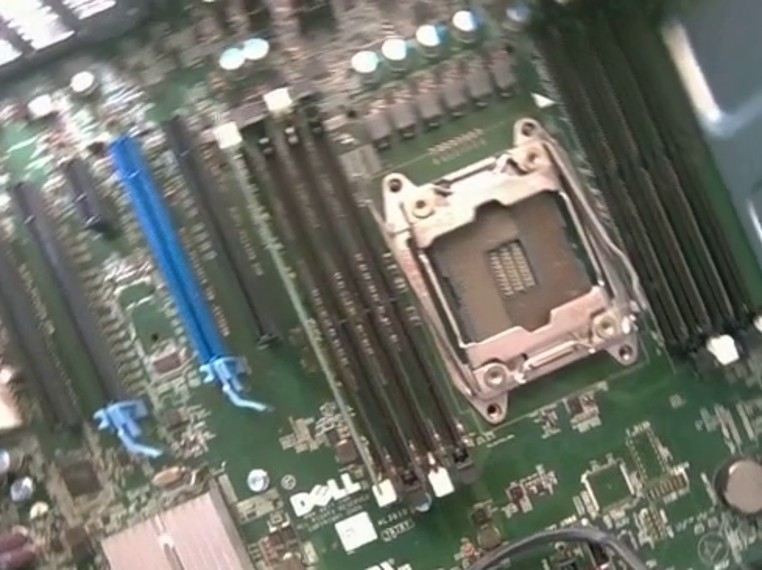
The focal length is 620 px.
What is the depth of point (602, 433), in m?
0.238
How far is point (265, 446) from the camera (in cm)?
23.3
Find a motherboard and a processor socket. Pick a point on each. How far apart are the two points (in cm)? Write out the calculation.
Motherboard: pixel (335, 295), depth ~ 23.1 cm
Processor socket: pixel (508, 259), depth ~ 23.4 cm
Difference across the image ~ 6.7 cm
Depth difference = 23.4 - 23.1 = 0.3 cm
Total distance = sqrt(difference across the image**2 + depth difference**2) = sqrt(6.7**2 + 0.3**2) = 6.7 cm
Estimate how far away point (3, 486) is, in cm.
22.9
